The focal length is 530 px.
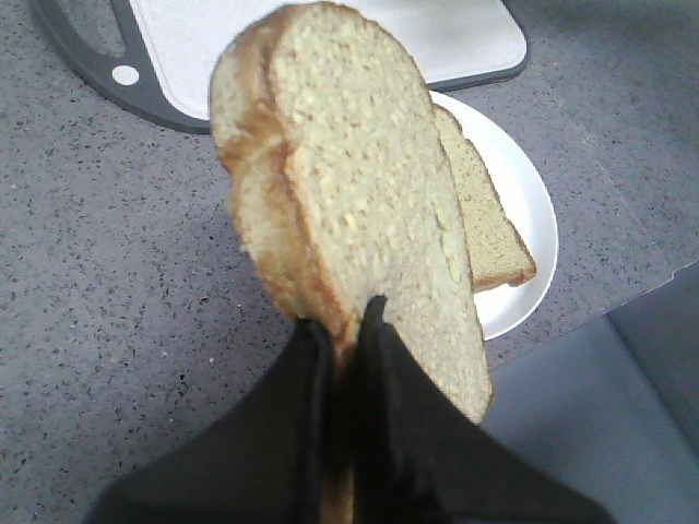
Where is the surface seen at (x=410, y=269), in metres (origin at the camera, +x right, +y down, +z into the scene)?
(0.017, 0.009, 0.150)

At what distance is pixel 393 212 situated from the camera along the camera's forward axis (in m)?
0.147

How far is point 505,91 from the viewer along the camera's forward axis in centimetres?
43.2

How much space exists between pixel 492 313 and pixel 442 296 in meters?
0.173

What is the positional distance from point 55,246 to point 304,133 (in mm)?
219

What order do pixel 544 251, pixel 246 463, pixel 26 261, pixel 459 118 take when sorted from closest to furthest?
pixel 246 463, pixel 26 261, pixel 544 251, pixel 459 118

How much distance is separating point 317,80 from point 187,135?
0.226 metres

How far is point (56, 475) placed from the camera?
238mm

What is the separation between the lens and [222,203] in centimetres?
31.9

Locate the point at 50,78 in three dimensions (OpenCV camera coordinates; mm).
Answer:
(-180, -96, 324)

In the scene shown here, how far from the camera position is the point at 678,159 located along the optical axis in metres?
0.453

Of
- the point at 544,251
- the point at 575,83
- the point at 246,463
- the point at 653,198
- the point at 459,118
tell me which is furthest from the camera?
the point at 575,83

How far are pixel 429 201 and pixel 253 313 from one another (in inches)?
6.18

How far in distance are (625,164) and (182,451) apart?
0.445 meters

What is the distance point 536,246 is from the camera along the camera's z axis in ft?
1.162

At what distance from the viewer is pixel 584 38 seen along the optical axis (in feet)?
1.620

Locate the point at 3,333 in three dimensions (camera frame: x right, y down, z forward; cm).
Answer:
(-16.5, 4.6, 25.7)

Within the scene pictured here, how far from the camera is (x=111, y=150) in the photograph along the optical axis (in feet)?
1.032

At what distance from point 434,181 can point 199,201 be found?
0.597ft

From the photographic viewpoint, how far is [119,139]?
319mm

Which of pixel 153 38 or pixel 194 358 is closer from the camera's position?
pixel 194 358

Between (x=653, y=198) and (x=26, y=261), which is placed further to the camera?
(x=653, y=198)

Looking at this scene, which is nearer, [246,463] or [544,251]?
[246,463]
